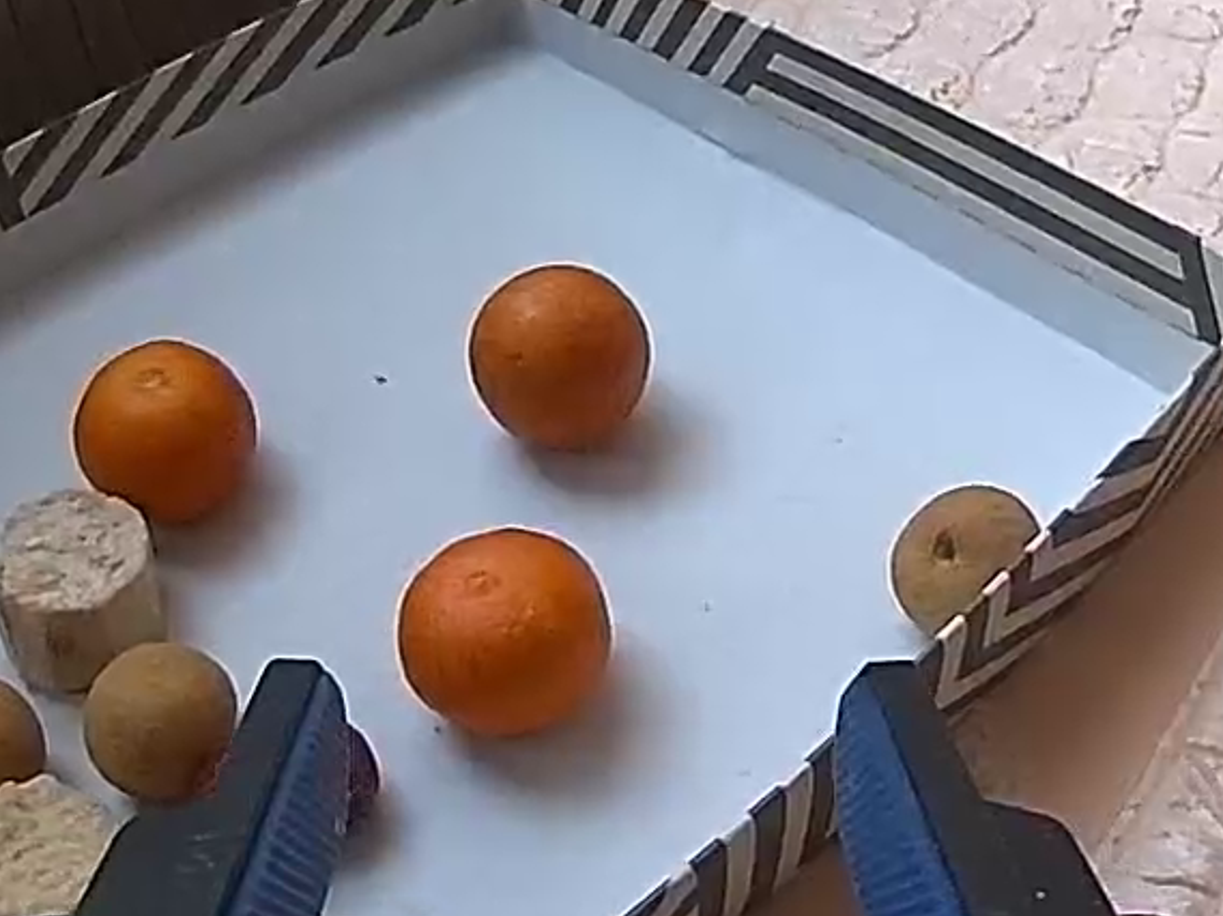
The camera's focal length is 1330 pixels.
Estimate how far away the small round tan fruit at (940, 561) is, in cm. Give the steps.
True size ≈ 2.4 cm
Edge pixels: (899, 603), (1008, 493)
Size in the image = √((1008 - 899)² + (603 - 493)²) = 155 px
Distance from the camera = focal length × true size / size in the image = 1330 × 2.4 / 155 = 20.6 cm
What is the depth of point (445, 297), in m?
0.28
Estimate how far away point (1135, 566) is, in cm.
21.2
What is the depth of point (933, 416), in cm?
24.1
